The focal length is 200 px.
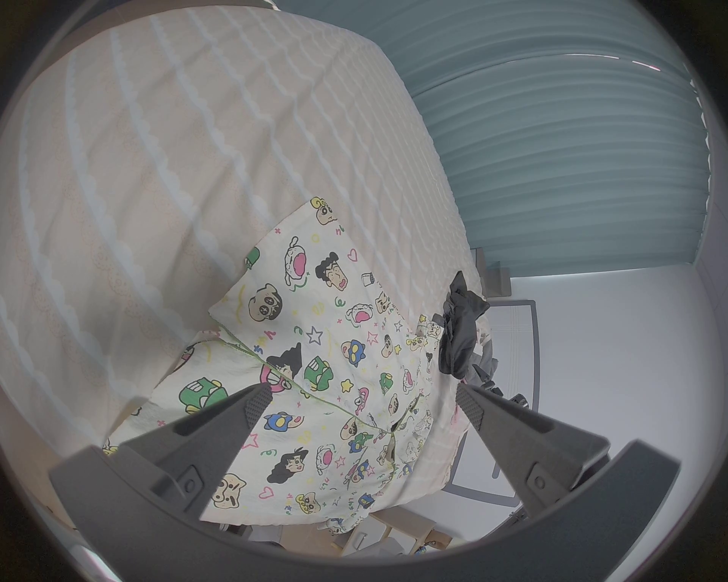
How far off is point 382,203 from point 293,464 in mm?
502

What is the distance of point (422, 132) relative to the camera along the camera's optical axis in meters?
0.750

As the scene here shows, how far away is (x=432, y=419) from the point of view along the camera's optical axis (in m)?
0.510

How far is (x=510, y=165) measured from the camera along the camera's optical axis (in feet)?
3.103

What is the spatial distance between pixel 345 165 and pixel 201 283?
1.025 feet

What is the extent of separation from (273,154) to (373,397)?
0.424 meters

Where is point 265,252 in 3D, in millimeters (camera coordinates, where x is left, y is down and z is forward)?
(112, -44, 209)

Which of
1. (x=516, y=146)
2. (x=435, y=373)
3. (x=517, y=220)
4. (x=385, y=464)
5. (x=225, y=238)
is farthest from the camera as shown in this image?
(x=517, y=220)

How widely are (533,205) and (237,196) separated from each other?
1690mm

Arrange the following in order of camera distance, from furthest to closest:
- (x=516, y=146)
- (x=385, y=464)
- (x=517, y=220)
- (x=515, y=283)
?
(x=515, y=283)
(x=517, y=220)
(x=516, y=146)
(x=385, y=464)

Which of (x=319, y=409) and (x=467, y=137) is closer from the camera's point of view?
(x=319, y=409)

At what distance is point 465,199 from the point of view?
1289 millimetres

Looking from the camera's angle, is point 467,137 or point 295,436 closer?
point 295,436

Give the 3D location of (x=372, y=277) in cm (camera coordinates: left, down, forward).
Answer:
(-1.4, -2.4, 35.0)

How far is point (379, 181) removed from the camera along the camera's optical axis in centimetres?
41.5

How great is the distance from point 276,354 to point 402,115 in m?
0.880

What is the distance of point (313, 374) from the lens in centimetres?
24.7

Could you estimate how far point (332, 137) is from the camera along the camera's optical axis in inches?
12.09

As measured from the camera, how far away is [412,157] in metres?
0.600

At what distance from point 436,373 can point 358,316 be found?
457mm

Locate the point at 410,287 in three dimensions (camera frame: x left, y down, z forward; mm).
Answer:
(-115, -8, 486)

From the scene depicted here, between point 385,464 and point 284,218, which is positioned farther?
point 385,464

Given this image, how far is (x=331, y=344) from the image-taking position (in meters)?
0.280
